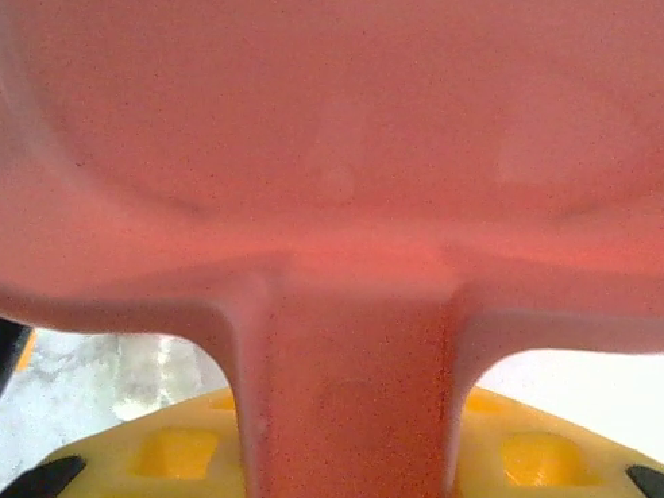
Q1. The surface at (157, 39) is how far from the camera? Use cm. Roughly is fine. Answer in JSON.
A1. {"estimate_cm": 8}

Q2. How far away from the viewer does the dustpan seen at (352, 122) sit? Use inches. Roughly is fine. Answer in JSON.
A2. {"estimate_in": 3}

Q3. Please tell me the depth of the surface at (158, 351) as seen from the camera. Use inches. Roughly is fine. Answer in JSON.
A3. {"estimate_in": 30}

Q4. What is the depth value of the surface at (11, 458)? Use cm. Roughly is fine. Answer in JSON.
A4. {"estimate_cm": 53}

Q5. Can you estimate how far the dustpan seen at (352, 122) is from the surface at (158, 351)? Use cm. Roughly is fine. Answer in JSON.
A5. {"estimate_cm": 75}

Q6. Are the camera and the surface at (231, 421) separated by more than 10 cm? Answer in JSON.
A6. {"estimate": false}

